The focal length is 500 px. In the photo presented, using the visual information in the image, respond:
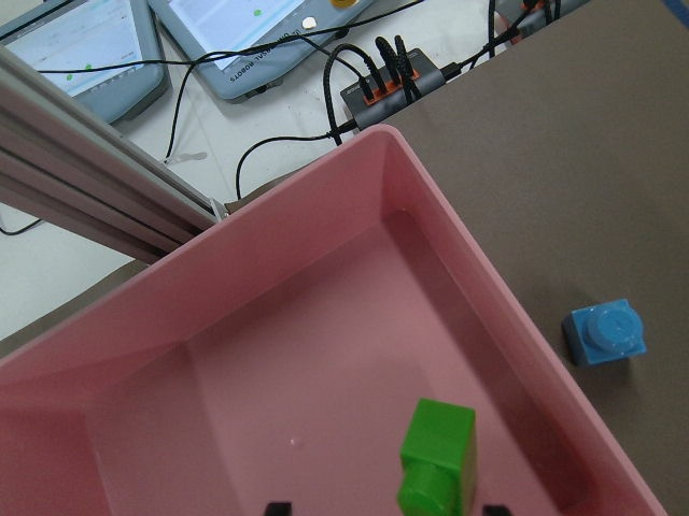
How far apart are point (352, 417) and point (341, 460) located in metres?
0.029

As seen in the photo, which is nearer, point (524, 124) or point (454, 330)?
point (454, 330)

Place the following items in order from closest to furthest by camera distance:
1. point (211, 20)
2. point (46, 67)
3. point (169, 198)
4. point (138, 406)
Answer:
point (169, 198) → point (138, 406) → point (211, 20) → point (46, 67)

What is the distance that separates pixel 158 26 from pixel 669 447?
67.2 cm

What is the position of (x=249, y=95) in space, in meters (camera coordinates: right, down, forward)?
(-0.110, -0.184, 0.568)

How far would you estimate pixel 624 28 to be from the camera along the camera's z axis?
369mm

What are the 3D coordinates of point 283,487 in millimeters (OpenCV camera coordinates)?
(-42, 158, 339)

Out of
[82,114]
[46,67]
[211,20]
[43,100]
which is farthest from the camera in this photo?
[46,67]

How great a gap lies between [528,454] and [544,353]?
0.363 feet

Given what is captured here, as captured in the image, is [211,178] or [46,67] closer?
[211,178]

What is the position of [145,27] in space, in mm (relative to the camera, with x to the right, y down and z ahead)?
(-243, -279, 604)

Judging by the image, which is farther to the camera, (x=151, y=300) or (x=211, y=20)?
(x=211, y=20)

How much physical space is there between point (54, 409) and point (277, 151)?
0.322 meters

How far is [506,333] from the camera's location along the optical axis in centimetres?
28.7

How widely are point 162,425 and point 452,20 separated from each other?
482 mm

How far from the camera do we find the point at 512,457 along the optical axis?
0.306 m

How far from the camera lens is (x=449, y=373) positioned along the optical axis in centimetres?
33.1

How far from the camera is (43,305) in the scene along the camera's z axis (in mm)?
573

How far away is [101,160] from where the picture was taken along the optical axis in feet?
0.882

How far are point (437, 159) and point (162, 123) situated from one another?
37.5 centimetres

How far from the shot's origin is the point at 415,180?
0.292 meters

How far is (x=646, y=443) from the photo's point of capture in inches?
11.53

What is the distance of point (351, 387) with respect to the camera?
0.346 meters
